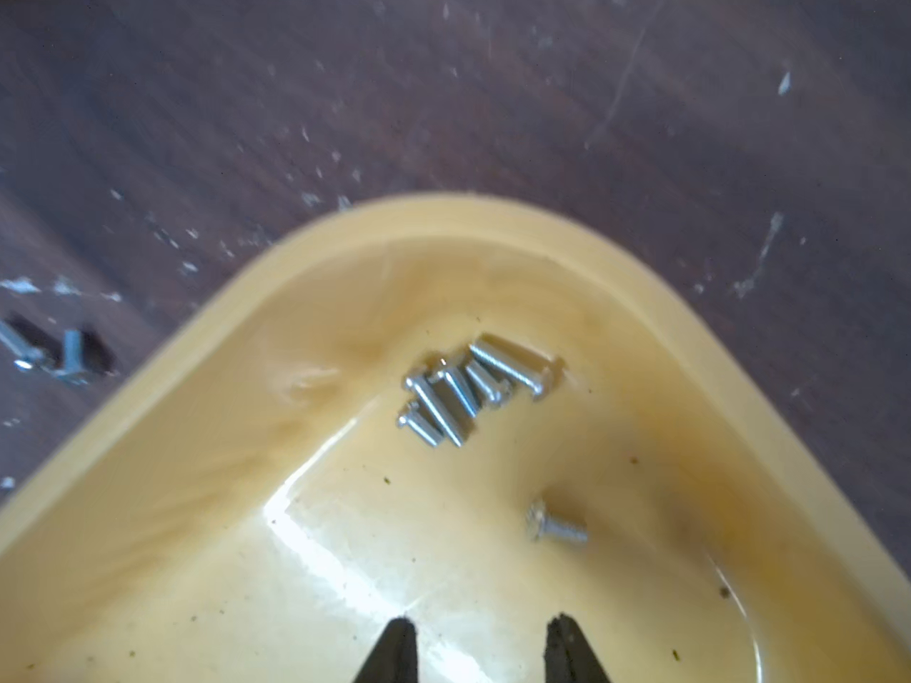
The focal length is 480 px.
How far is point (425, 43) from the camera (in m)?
0.133
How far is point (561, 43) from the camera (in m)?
0.128
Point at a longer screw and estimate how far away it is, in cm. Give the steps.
Position in the image: (418, 383)
Edge pixels: (409, 373), (463, 438)
Apparent size = sqrt((463 - 409)**2 + (438 - 373)**2) = 85 px
Real size ~ 2.2 cm
Distance = focal length * real size / apparent size = 480 * 2.2 / 85 = 12.4 cm
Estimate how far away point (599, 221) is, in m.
0.128
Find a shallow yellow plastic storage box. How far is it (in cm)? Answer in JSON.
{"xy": [123, 660], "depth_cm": 15.7}
